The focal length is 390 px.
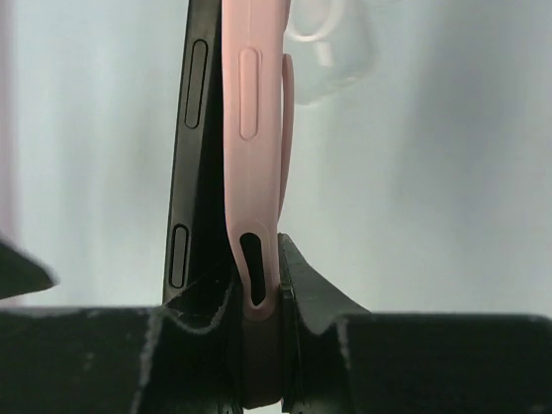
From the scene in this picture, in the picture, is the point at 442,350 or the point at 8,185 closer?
the point at 442,350

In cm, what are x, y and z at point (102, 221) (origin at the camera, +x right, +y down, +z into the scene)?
(-24.4, 2.1, 53.5)

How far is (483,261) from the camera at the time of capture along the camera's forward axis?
0.819 feet

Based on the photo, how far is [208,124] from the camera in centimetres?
10.5

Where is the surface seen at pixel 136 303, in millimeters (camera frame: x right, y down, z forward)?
(-180, 124, 493)

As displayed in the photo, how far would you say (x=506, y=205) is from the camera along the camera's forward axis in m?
0.240

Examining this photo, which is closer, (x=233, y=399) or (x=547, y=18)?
(x=233, y=399)

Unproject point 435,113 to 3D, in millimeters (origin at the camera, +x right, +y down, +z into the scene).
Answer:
(108, -64, 262)

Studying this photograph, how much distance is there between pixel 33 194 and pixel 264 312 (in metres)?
0.732

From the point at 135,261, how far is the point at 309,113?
306mm

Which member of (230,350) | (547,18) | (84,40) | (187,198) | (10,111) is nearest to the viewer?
(230,350)

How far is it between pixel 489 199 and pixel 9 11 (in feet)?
2.937

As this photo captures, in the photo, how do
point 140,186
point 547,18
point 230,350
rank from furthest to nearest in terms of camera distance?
point 140,186, point 547,18, point 230,350

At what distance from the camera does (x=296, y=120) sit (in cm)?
33.1

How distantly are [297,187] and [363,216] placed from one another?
6.5 centimetres

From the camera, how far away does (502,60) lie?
0.236m

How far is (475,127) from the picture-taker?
0.248m

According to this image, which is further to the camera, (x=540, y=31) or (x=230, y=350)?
(x=540, y=31)

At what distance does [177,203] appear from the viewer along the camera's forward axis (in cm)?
10.7

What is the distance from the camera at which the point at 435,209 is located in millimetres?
266

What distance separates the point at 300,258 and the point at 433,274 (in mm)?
186

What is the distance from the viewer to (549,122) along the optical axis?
224mm

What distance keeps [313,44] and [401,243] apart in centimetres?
17.5
